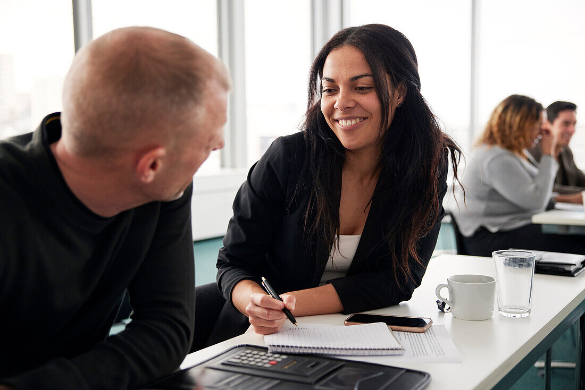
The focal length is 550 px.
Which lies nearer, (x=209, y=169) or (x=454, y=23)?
(x=209, y=169)

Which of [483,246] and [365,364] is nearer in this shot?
[365,364]

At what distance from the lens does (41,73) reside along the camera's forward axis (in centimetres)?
457

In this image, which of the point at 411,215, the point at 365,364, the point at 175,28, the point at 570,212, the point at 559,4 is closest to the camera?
the point at 365,364

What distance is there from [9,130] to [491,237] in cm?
368

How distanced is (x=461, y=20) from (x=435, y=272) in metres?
6.45

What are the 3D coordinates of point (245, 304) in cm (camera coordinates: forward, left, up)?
(136, 11, -27)

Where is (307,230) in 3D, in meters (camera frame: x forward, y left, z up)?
(1.55, -0.04, -0.10)

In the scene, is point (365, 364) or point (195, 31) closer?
point (365, 364)

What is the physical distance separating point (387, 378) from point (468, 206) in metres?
2.74

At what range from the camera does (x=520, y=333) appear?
1.15 meters

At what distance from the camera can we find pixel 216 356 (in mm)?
1016

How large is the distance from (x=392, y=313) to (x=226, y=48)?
207 inches

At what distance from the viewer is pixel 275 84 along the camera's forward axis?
680 centimetres

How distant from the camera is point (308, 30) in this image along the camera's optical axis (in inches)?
289

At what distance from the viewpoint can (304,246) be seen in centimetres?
156

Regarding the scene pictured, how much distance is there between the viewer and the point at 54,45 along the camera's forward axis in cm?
457

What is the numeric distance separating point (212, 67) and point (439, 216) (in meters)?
0.98

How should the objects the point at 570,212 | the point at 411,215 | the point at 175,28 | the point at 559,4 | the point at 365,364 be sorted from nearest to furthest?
the point at 365,364
the point at 411,215
the point at 570,212
the point at 175,28
the point at 559,4

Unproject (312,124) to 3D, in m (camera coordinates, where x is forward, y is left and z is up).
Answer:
(1.70, -0.06, 0.22)

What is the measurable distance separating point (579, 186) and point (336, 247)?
3762 millimetres

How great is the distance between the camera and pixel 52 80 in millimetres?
4656

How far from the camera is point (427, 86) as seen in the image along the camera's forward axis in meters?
7.71
